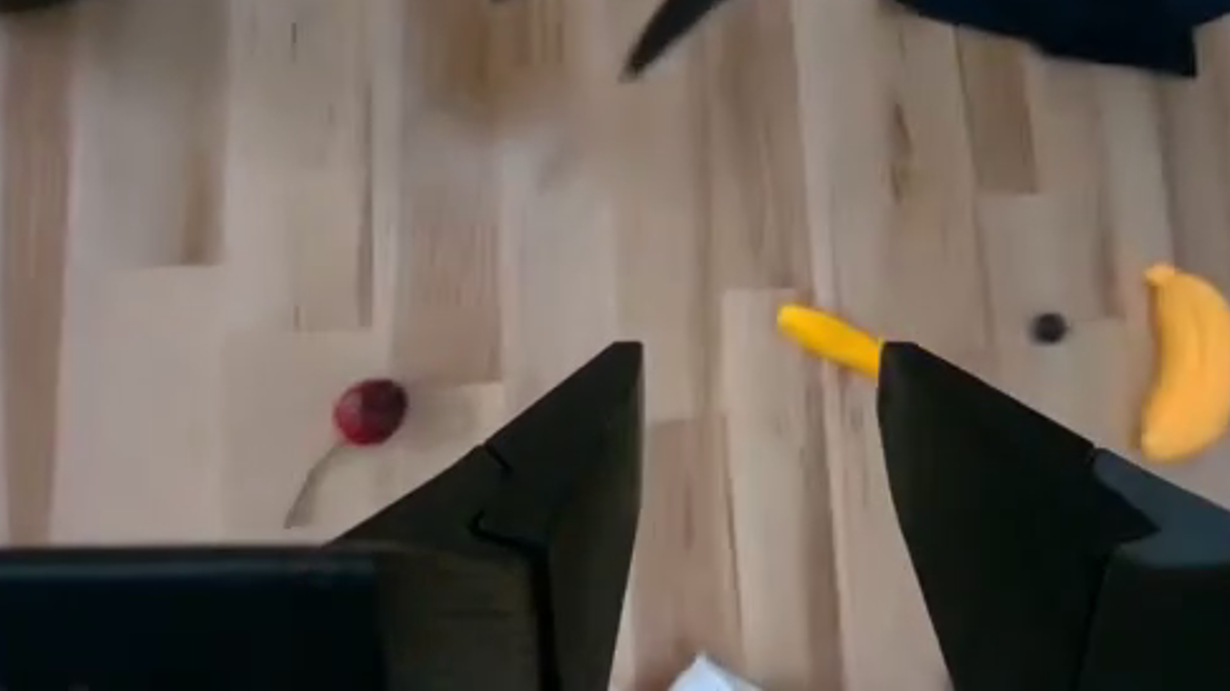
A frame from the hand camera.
If the image is given a quarter turn counterclockwise, would the fruit at (x=1193, y=401) end up below or above the red cherry at (x=373, y=403)?
Above
Along the image's horizontal, which way should someone push the fruit at (x=1193, y=401) to move it toward the red cherry at (x=373, y=403), left or right?
Left
In the OpenGL convention, where the camera looks down the negative z axis, which object has a z value nearer to zero, the fruit at (x=1193, y=401) or the red cherry at (x=373, y=403)?
The red cherry
Someone ordered these by distance from the lens, farthest first: the fruit at (x=1193, y=401), then the red cherry at (x=373, y=403). Is that wrong or correct?
Correct
